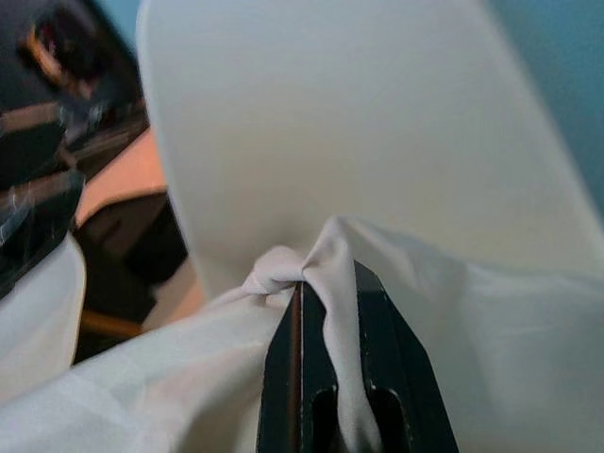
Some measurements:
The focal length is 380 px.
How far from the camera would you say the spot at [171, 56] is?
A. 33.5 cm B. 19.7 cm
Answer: A
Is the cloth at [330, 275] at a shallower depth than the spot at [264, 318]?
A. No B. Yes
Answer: B
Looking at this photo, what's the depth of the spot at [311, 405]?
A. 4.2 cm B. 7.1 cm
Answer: B
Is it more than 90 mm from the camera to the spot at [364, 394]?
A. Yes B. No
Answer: B
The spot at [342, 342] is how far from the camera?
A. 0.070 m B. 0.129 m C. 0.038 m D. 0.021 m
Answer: A
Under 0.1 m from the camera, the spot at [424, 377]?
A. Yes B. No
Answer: A
